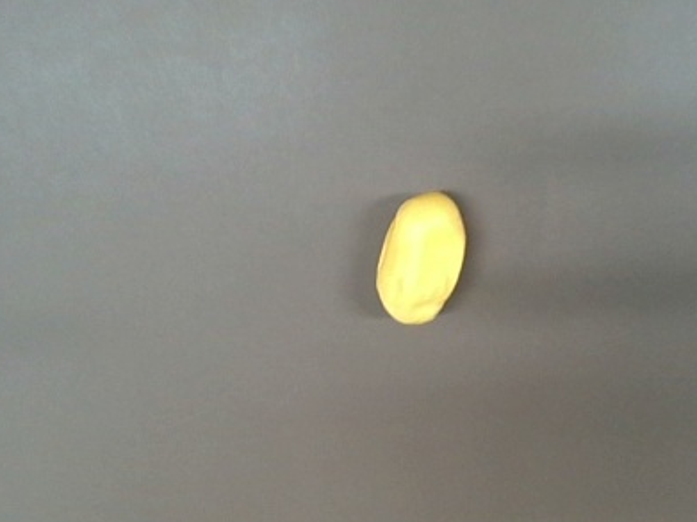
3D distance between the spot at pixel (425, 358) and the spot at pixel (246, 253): 0.155 m
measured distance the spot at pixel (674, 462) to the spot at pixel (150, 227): 0.448 m
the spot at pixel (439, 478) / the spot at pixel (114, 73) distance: 0.385 m
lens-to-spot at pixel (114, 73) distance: 0.500 m
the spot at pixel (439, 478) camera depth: 0.545 m
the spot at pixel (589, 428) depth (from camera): 0.526 m
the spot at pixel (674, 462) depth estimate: 0.526 m
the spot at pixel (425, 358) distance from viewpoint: 0.526 m
